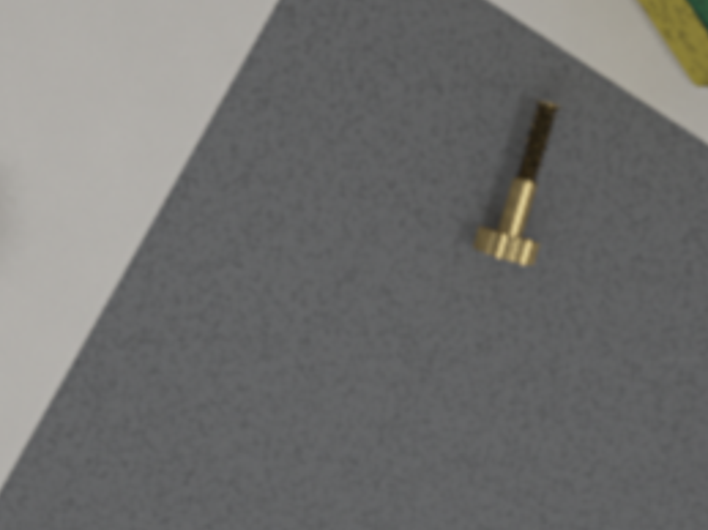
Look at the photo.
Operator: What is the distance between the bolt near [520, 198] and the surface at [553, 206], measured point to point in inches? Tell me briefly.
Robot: That's roughly 0.8 inches.
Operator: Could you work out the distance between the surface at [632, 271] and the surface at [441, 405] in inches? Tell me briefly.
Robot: I get 2.9 inches.
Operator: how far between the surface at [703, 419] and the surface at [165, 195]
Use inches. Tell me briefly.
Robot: Approximately 7.5 inches.
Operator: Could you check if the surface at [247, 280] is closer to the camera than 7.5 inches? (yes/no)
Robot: no
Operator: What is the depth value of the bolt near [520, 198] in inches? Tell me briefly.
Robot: The bolt near [520, 198] sits about 15.8 inches away.
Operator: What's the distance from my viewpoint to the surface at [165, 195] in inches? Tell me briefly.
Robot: The surface at [165, 195] sits about 15.5 inches away.
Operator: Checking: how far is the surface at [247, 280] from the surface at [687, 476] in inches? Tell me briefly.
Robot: Just about 6.4 inches.
